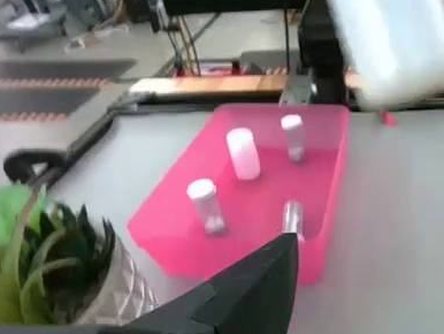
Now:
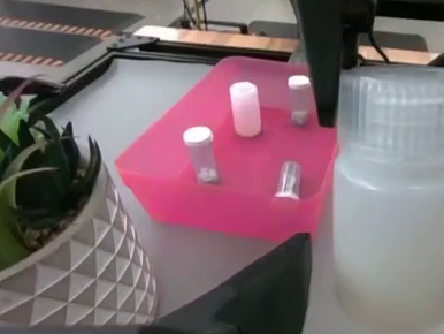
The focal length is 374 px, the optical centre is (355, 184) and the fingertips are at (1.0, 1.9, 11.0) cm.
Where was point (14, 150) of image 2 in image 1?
[38, 240]
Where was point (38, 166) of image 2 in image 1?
[61, 255]
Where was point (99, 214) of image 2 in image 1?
[118, 287]
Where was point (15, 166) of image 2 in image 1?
[40, 256]
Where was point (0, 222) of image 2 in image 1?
[32, 311]
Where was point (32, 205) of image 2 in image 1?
[58, 286]
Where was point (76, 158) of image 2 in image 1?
[93, 237]
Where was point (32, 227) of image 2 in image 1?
[59, 308]
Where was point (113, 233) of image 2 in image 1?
[133, 301]
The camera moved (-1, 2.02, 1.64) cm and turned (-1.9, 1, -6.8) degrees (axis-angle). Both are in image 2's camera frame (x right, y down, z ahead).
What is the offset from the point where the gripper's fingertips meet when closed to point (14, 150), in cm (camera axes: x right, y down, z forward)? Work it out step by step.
Same point in image 1: (38, 240)
Lens distortion: small
Without the rotation = (38, 240) rotated by (1.9, -1, 6.8) degrees = (24, 189)
Parallax in y = 189 − 150 = 39 px
Pixels from centre = 189 − 184 = 5 px
Depth = (focal length × move down − pixels from centre × move ahead) / parallax = (374 × 2.02 − 5 × 1.64) / 39 = (755.48 − 8.2) / 39 = 747.28 / 39 = 19.2 cm
Right of the camera ≈ -17.8 cm
Down from the camera ≈ -1.8 cm
From the fingertips = (right, down, depth) − fingertips = (-17.8, -1.8, 19.2) − (1.0, 1.9, 11.0) = (-18.8, -3.7, 8.2) cm
Between the fingers? no
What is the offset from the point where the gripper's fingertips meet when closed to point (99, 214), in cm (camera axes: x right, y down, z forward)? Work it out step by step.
Same point in image 1: (118, 287)
Lens distortion: small
Without the rotation = (118, 287) rotated by (1.9, -1, 6.8) degrees = (101, 246)
Parallax in y = 246 − 214 = 32 px
Pixels from centre = 246 − 184 = 62 px
Depth = (focal length × move down − pixels from centre × move ahead) / parallax = (374 × 2.02 − 62 × 1.64) / 32 = (755.48 − 101.68) / 32 = 653.8 / 32 = 20.4 cm
Right of the camera ≈ -14.1 cm
Down from the camera ≈ 1.7 cm
From the fingertips = (right, down, depth) − fingertips = (-14.1, 1.7, 20.4) − (1.0, 1.9, 11.0) = (-15.1, -0.2, 9.4) cm
Between the fingers? no
